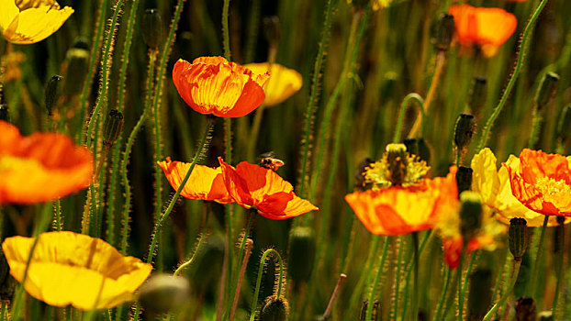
Please identify which of the spot at (302,249) and the orange poppy flower located at (405,205) is nearest the camera.
orange poppy flower located at (405,205)
Please tell me the depth of the spot at (382,202) as seen from the camera. [cm] Digits only.
58.4
Find the distance between the spot at (504,197) and the camera. [cm] Digits only.
70.6
the depth at the spot at (279,211)? [cm] Digits only.
65.5
distance the spot at (504,197) and the orange poppy flower located at (405,205)
[cm] Digits only.
14.7
Distance, the spot at (279,211) to the spot at (302,249)? [cm] Digits only.
7.1
